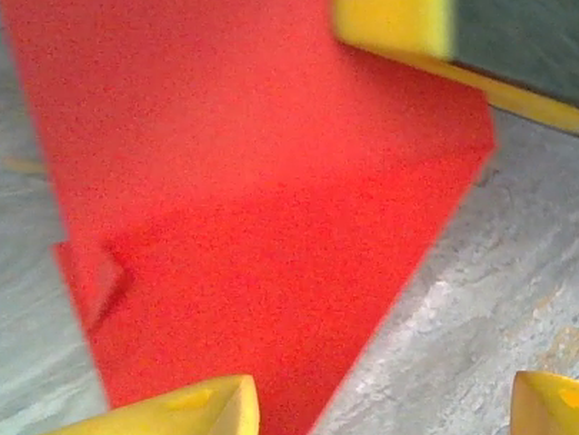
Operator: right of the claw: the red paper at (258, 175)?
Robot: No.
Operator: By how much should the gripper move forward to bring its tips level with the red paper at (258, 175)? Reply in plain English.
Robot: The approach depth from the fingertips to the red paper at (258, 175) is about 5.0 centimetres.
